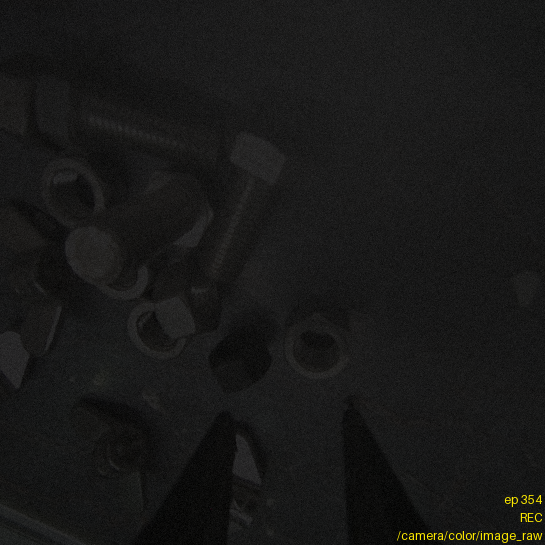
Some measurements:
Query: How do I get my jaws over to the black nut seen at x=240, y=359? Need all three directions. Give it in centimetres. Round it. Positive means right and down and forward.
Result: -1, 0, 2
